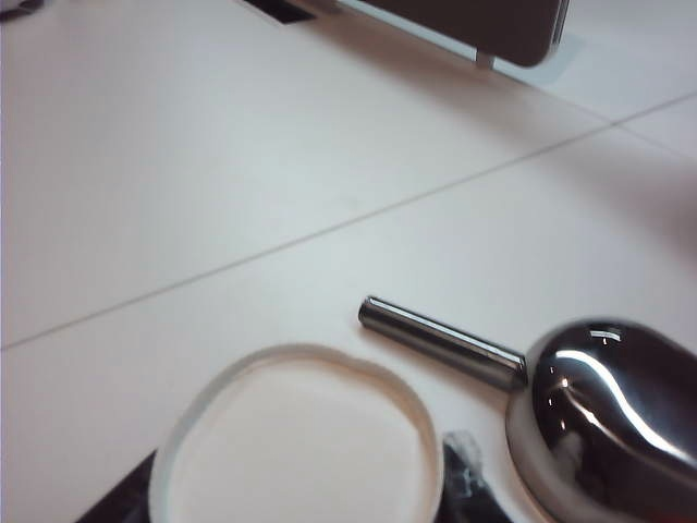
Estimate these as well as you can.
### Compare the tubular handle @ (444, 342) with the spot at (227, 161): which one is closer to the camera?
tubular handle @ (444, 342)

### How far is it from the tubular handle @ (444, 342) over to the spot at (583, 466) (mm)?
94

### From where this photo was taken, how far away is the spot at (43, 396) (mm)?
286

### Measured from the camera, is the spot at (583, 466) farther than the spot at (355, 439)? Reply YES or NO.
YES

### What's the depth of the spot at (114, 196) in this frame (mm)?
441

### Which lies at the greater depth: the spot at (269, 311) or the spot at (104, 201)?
spot at (104, 201)

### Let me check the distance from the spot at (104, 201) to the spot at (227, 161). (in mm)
115

